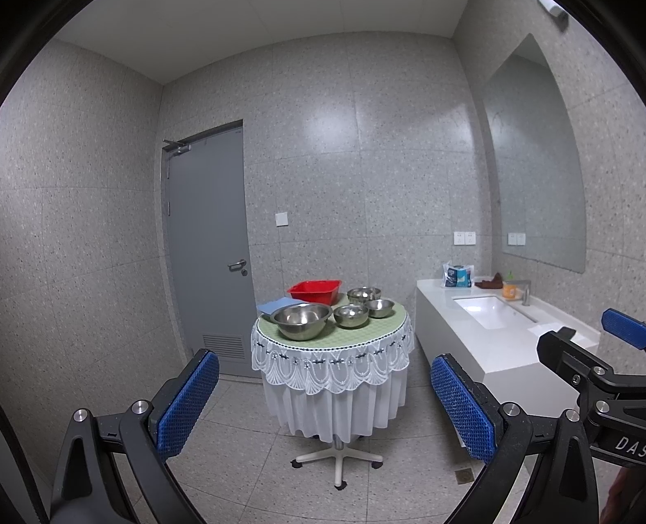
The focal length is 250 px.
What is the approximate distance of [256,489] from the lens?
931mm

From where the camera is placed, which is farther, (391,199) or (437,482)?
(391,199)

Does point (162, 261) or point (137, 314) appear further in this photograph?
point (162, 261)

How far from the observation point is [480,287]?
1.454 m

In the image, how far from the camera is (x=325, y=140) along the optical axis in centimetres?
163.8

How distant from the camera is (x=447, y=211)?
1.570 metres

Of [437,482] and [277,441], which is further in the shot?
[277,441]

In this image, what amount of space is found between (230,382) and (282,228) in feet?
4.731

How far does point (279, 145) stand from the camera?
1693 millimetres

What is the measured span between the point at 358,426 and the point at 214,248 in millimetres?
1675

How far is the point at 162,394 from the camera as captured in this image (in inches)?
2.81

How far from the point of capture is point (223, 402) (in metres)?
1.736

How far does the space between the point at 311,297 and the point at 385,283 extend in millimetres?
759

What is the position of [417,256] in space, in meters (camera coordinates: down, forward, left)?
(-0.041, 1.654, -0.625)

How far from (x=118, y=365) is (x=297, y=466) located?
1.482 meters

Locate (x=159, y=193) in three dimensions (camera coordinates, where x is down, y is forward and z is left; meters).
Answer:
(-0.634, 1.924, 1.433)

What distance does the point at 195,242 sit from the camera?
1981 millimetres

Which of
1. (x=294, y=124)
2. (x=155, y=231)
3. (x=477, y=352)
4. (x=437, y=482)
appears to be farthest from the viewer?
(x=155, y=231)

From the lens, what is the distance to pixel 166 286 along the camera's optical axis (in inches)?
80.39

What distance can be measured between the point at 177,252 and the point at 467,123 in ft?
8.251

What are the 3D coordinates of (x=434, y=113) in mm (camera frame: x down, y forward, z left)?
(-1047, 1472, -770)

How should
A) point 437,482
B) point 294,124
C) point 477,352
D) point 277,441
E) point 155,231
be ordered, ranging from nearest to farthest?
1. point 477,352
2. point 437,482
3. point 277,441
4. point 294,124
5. point 155,231

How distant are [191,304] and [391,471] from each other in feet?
6.639
